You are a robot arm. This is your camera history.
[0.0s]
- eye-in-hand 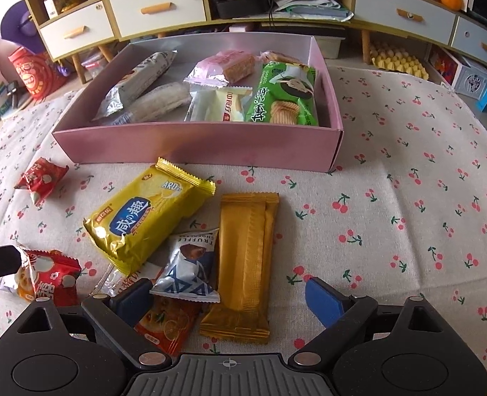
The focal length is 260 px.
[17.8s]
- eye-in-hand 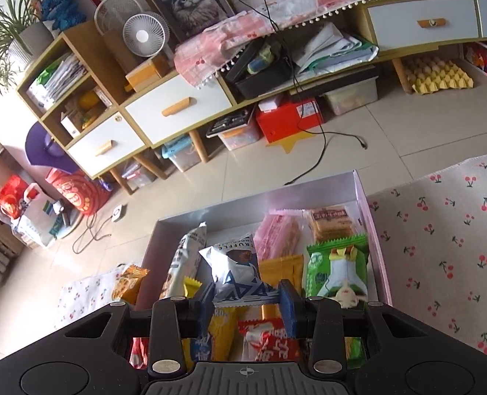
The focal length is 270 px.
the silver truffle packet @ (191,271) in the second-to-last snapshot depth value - 0.142 meters
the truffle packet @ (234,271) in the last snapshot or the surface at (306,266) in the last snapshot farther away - the surface at (306,266) in the last snapshot
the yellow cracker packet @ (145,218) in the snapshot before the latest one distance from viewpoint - 0.160 meters
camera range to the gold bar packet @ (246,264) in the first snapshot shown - 0.155 meters
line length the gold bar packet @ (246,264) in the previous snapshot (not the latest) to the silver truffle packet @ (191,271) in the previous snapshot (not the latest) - 0.034 meters
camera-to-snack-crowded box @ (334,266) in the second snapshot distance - 0.200 meters
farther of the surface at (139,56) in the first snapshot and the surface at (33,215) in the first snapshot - the surface at (139,56) in the first snapshot
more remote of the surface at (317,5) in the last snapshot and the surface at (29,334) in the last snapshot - the surface at (29,334) in the last snapshot
